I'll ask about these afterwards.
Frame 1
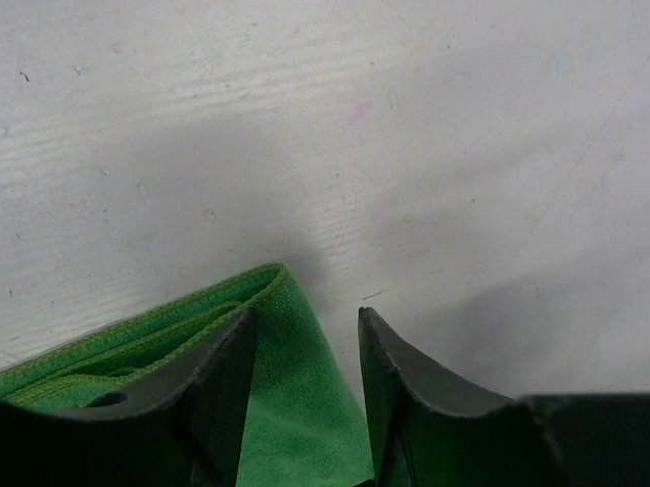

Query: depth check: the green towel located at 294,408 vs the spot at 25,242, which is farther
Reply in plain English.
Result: The green towel located at 294,408 sits farther back.
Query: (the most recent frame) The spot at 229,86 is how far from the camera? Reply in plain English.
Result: That's 15.2 cm.
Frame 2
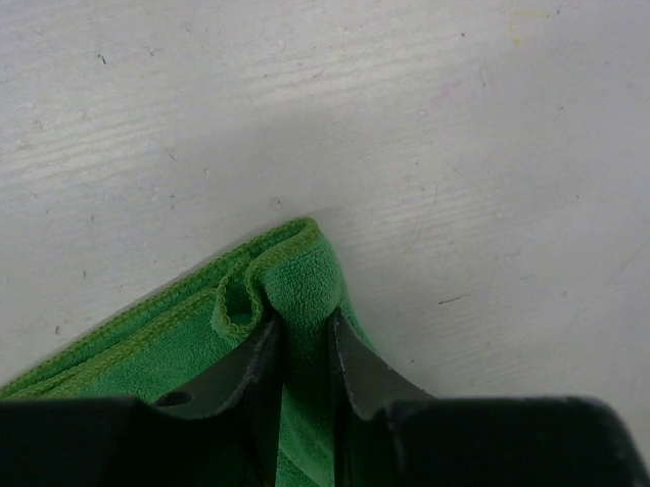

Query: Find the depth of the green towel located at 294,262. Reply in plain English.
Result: Close to 13.3 cm.
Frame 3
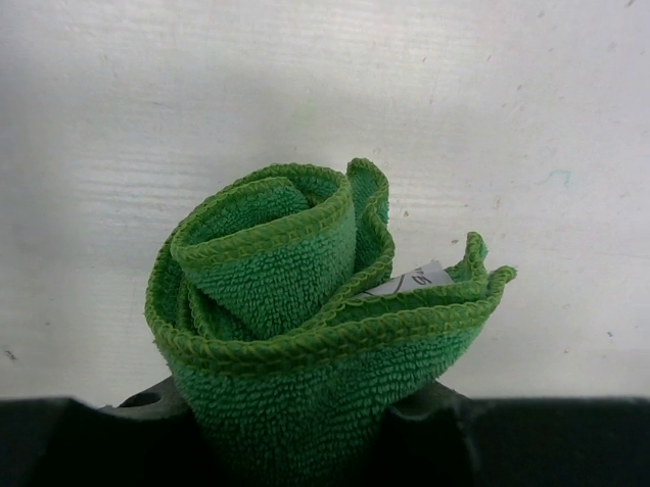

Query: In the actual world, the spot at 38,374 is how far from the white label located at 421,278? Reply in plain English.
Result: Close to 21.1 cm.
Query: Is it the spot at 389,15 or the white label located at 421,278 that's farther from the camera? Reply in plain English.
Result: The spot at 389,15, I'd say.
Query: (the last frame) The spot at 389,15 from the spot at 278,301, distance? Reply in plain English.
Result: That's roughly 14.2 cm.
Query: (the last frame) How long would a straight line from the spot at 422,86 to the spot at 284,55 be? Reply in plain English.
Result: About 6.3 cm apart.
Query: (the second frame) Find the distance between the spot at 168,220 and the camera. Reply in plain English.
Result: It's about 15.1 cm away.
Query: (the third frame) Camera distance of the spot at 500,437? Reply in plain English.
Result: Looks like 3.1 cm.
